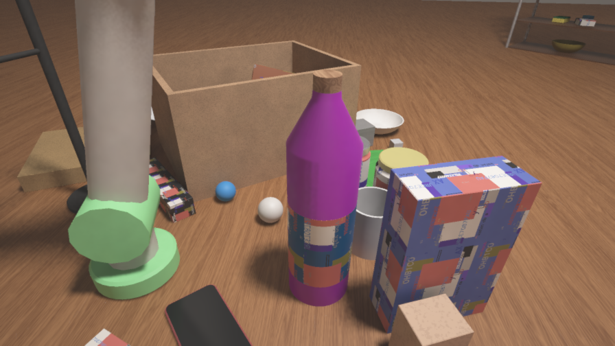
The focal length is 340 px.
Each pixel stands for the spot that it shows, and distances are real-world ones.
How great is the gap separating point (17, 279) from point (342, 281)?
1.576ft

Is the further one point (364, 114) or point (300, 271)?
point (364, 114)

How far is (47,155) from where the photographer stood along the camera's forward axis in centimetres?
74.1

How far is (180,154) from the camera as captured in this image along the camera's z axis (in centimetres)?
60.7

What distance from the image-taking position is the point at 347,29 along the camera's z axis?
242.7 centimetres

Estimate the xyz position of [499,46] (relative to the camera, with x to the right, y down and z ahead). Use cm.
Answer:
(113.2, -74.7, 199.3)

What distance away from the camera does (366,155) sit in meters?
0.558

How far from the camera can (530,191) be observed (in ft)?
1.166

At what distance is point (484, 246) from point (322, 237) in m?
0.186

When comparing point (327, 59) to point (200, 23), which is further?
point (200, 23)

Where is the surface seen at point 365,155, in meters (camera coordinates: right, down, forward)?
(0.096, -0.029, 0.557)

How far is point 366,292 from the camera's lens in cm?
49.3

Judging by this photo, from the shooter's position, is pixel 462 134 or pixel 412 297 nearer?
pixel 412 297

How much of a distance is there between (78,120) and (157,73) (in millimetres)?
517

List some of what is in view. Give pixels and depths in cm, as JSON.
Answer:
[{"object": "ball", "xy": [225, 191], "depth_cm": 64.8}, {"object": "box", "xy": [448, 233], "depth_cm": 35.9}, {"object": "bowl", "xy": [381, 119], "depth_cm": 100.6}]

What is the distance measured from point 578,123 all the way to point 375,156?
27.97 inches

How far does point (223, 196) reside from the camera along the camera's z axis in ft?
2.133

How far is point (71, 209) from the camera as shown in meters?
0.629
